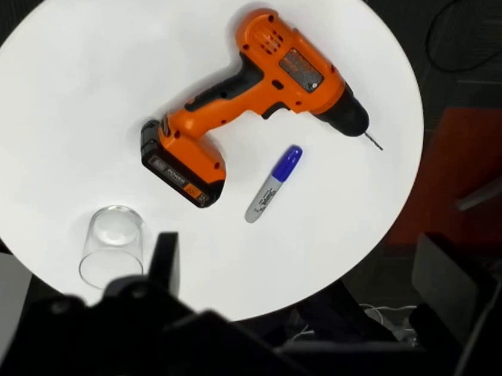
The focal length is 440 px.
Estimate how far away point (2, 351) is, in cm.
127.7
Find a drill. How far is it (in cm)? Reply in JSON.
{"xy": [288, 79], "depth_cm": 46.4}
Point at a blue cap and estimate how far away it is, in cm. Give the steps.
Location: (285, 165)
Edge pixels: (276, 179), (298, 146)
Apparent size = √((298 − 276)² + (179 − 146)²) = 40 px
Real size ≈ 5.1 cm
Depth = focal length × real size ÷ apparent size = 440 × 5.1 ÷ 40 = 56.1 cm
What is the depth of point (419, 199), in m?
1.730
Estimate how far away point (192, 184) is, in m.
0.506
